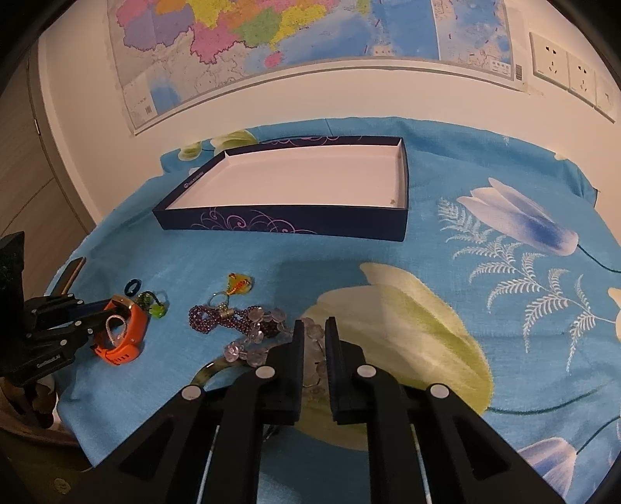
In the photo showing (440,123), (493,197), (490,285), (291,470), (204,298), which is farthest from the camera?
(440,123)

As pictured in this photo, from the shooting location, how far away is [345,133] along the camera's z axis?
1.138ft

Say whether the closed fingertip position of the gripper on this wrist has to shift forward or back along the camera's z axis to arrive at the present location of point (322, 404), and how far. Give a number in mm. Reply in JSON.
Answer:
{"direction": "back", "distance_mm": 19}

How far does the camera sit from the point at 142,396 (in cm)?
12.0

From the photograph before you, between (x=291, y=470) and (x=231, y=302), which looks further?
(x=231, y=302)

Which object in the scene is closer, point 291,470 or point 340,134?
point 291,470

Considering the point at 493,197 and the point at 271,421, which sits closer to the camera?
the point at 271,421

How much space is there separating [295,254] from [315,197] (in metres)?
0.086

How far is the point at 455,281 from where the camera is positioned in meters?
0.146

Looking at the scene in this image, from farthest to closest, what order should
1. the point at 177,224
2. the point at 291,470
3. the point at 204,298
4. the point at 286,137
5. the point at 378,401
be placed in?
the point at 286,137, the point at 177,224, the point at 204,298, the point at 291,470, the point at 378,401

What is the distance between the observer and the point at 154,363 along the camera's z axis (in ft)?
0.457

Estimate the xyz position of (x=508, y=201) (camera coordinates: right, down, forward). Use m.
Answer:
(0.227, -0.078, 0.197)

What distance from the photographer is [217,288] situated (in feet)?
0.595

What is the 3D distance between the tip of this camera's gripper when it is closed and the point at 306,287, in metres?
0.045

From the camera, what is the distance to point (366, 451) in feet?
0.288

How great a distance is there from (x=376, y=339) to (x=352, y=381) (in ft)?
0.198

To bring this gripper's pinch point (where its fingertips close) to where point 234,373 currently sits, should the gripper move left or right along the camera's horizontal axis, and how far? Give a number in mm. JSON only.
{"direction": "left", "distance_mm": 48}

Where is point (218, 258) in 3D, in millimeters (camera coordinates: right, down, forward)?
(-86, -9, 207)

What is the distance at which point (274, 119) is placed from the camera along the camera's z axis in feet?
1.272

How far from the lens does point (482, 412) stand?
0.083 m

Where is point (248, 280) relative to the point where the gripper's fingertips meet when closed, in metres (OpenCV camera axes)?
(-0.048, -0.027, 0.044)

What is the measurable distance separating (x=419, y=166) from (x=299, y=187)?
0.160 meters

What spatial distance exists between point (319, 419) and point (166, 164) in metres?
0.666

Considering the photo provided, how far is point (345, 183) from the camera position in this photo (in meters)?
0.259

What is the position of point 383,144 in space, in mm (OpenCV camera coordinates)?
(98, -172, 288)

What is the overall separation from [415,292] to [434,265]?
0.100 feet

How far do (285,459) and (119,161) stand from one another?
38.01 inches
